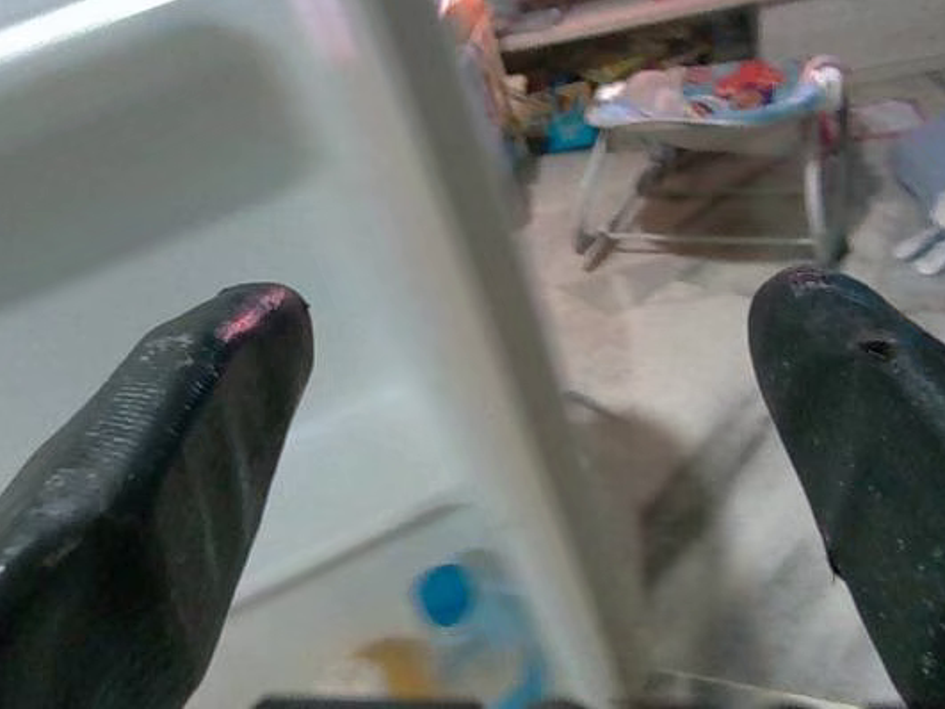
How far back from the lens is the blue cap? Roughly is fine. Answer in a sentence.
The blue cap sits about 37 centimeters away.
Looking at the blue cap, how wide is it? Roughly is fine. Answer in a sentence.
My estimate is 3 centimeters.
